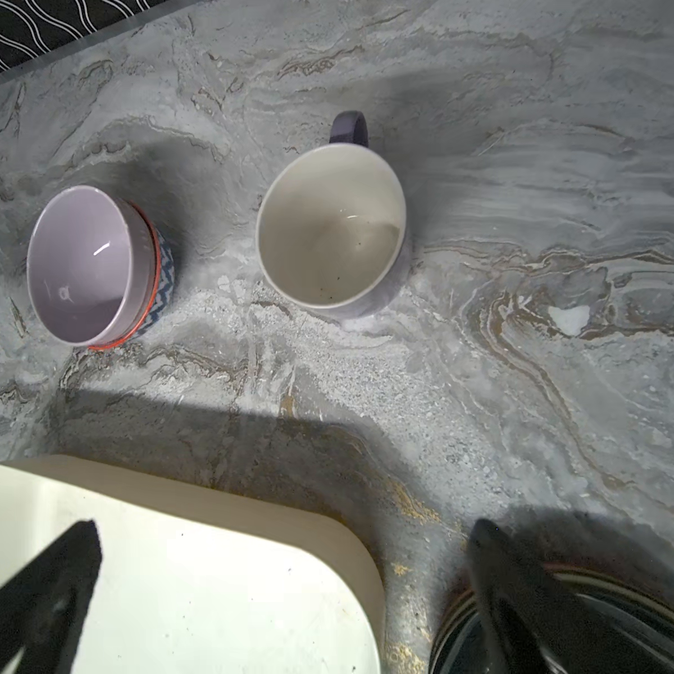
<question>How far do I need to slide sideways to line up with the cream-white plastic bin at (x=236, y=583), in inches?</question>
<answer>It's 1.4 in to the left.</answer>
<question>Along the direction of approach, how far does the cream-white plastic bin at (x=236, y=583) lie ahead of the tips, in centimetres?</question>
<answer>It's 11.9 cm.</answer>
